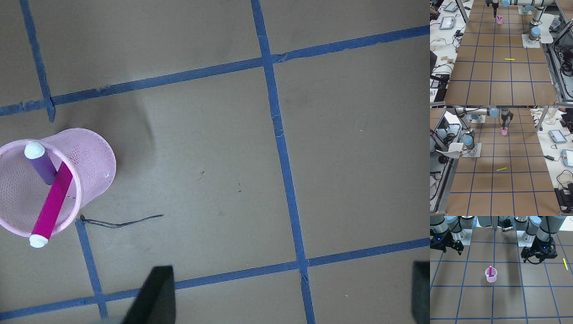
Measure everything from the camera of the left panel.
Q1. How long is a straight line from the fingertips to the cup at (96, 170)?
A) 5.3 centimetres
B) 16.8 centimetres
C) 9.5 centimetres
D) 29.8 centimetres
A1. D

